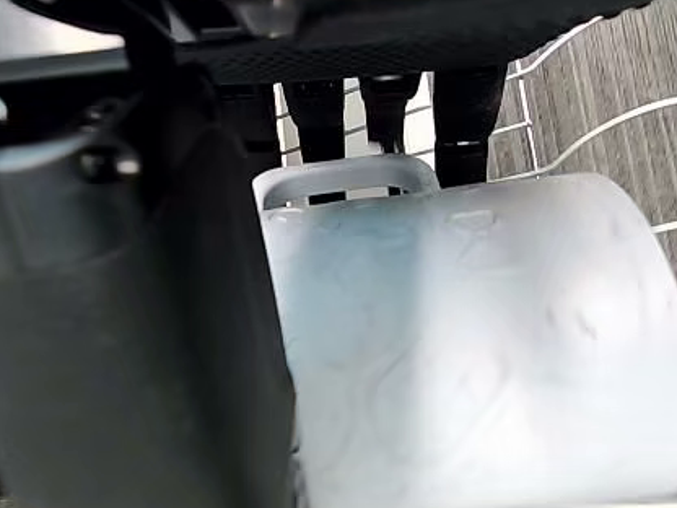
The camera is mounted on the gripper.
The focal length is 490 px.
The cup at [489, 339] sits 85 millimetres from the camera.
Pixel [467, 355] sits 85 millimetres from the camera.
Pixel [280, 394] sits 69 millimetres from the camera.
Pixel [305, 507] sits 76 millimetres from the camera.
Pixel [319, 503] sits 77 millimetres from the camera.
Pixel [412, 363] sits 84 millimetres from the camera.
